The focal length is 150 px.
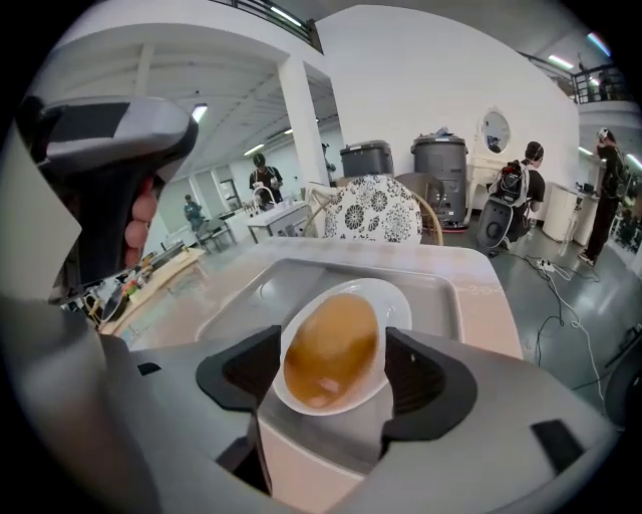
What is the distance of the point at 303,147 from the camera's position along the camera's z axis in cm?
147.2

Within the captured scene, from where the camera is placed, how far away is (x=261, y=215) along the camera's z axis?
168.9 cm

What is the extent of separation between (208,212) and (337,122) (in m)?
5.06

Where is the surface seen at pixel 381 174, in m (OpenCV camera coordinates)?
(0.600, -0.868, 1.452)

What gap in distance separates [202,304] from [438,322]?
413mm

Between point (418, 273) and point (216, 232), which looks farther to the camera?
point (216, 232)

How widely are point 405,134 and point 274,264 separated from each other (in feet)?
7.70

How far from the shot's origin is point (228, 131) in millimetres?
2643

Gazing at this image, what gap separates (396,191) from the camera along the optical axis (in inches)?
19.12

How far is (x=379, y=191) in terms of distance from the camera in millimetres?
531

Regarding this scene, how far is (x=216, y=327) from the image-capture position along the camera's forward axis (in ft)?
0.68

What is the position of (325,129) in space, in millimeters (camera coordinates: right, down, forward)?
(-1, -3836, 3810)

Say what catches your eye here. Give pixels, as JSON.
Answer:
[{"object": "plate", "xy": [397, 304]}, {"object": "roll", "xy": [330, 351]}]

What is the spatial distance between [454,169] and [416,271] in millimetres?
1555

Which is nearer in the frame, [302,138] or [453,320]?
[453,320]

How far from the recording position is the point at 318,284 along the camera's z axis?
0.24 metres

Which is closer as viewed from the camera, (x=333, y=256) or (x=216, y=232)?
(x=333, y=256)

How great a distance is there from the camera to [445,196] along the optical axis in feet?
3.95
